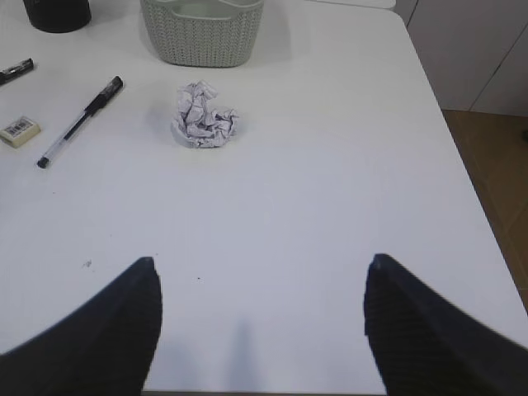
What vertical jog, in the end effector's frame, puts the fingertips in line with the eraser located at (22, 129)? 51 millimeters down
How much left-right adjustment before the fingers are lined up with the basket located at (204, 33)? 60 millimeters left
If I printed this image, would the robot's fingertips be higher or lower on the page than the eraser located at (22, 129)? lower
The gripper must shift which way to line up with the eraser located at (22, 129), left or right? left
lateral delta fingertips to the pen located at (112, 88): 167 millimeters left
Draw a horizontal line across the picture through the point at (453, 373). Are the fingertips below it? no
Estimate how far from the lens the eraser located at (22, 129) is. approximately 418 millimeters
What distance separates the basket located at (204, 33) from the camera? approximately 481 millimeters
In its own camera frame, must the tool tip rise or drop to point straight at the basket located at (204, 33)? up
